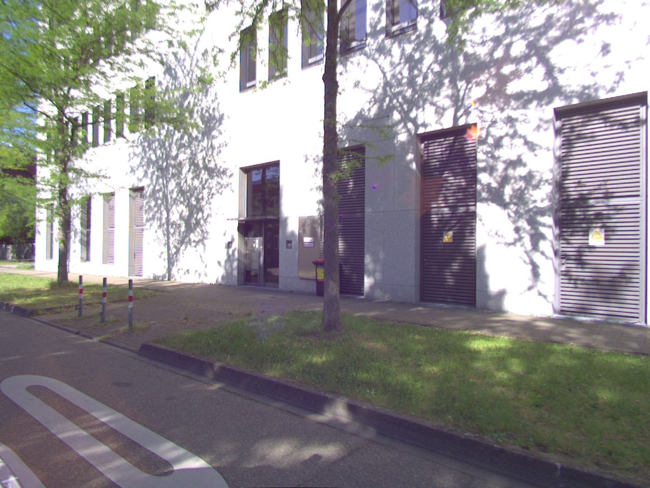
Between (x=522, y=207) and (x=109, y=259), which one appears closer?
(x=522, y=207)

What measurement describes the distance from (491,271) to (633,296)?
8.10 feet

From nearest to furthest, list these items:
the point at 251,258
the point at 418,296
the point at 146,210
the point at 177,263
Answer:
the point at 418,296 → the point at 251,258 → the point at 177,263 → the point at 146,210

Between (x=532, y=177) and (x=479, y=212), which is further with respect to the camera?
(x=479, y=212)

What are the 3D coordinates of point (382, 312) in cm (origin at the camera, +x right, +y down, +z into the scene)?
(131, 154, 943)

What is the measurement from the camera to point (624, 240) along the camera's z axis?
818 cm

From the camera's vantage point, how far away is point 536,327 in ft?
26.3

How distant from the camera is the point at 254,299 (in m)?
11.8

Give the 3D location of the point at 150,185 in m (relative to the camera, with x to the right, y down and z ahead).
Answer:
(-8.16, -2.65, 18.43)

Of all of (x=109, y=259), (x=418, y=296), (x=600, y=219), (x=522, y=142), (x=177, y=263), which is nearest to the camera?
(x=600, y=219)

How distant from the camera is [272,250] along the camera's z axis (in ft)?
58.1

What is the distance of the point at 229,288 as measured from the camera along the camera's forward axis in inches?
584

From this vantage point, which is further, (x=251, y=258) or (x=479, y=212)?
(x=251, y=258)

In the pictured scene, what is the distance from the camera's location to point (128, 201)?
19725 mm

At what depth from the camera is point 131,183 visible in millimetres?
19572

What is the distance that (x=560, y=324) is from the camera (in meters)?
8.18

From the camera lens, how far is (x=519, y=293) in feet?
29.5

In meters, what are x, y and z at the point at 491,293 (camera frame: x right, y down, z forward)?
(3.70, 1.06, 9.33)

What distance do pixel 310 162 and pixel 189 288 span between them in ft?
22.5

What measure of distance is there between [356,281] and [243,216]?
17.5 feet

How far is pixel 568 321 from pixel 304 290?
6890 millimetres

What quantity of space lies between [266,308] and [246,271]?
485 cm

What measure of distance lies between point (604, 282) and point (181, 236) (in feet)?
46.8
